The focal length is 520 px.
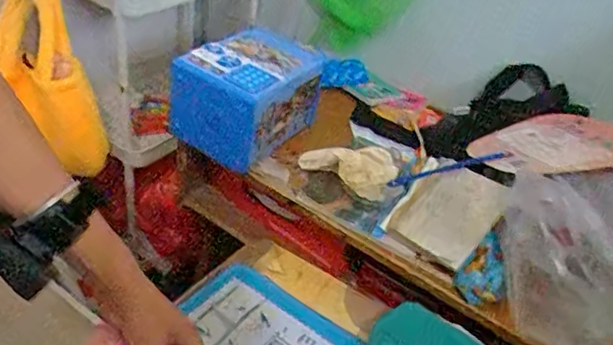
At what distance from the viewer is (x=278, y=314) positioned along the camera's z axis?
2.058 ft

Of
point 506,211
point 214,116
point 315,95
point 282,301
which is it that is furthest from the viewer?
point 315,95

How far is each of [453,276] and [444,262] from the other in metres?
0.020

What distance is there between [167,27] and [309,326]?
2.816 ft

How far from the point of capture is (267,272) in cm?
69.2

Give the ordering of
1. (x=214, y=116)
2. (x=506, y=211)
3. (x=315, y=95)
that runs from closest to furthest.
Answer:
(x=506, y=211)
(x=214, y=116)
(x=315, y=95)

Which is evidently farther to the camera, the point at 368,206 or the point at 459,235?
the point at 368,206

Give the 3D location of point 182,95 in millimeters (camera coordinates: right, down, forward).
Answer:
(-177, -110, 749)

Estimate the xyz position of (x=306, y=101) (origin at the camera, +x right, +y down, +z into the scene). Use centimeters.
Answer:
(0.1, -11.2, 83.1)

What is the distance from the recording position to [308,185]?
724mm

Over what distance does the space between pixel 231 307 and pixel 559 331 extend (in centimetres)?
36.6

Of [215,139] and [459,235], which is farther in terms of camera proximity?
[215,139]

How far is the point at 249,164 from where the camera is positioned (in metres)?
0.723

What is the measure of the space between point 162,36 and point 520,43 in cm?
89.0

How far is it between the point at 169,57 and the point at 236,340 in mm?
837

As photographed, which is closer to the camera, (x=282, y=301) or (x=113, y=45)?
(x=282, y=301)

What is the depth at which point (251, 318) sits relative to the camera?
616 mm

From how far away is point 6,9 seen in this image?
2.633 feet

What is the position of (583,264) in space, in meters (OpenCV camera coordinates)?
(0.281, 0.093, 0.532)

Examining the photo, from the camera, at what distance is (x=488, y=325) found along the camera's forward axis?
1.989 ft

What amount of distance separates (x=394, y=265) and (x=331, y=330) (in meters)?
0.109

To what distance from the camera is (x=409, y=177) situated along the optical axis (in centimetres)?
68.0

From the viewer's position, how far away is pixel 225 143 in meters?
0.734
